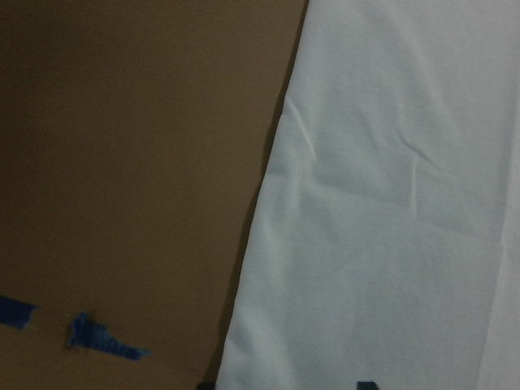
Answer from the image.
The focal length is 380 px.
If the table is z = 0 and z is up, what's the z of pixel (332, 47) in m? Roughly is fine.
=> 0.00 m
